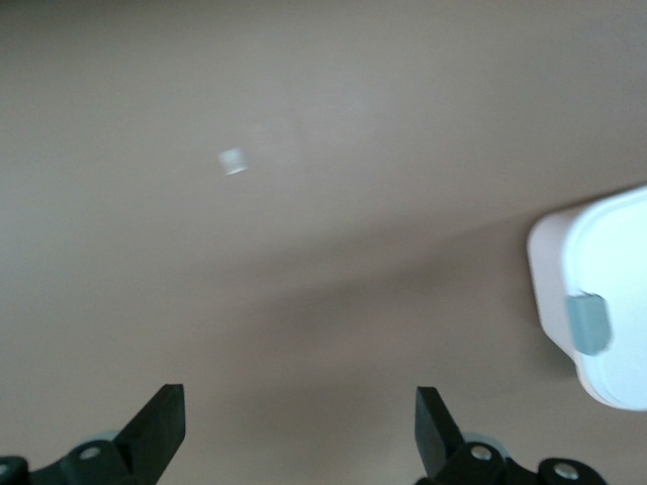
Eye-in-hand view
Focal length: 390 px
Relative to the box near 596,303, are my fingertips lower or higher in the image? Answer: Lower.
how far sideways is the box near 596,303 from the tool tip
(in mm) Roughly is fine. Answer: 283 millimeters to the right.
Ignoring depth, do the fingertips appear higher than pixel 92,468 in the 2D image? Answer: Yes.
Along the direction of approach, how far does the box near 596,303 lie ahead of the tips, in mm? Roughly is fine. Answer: 228 millimeters.
